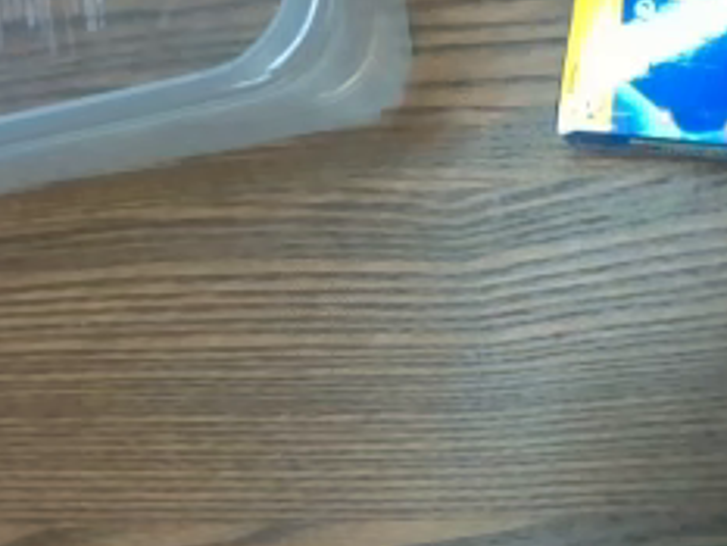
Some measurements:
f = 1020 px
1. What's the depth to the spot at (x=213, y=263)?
Approx. 12 in.
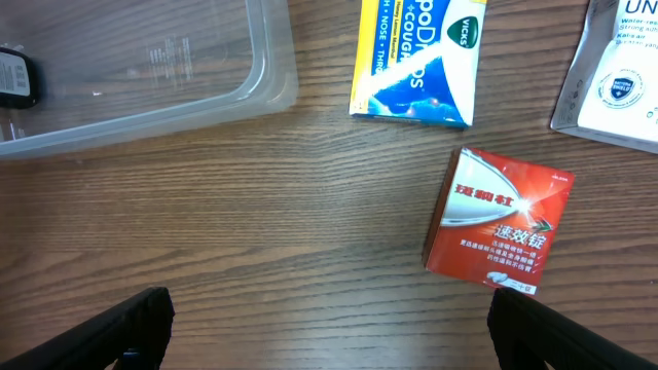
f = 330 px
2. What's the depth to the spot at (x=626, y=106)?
Approx. 7 in.
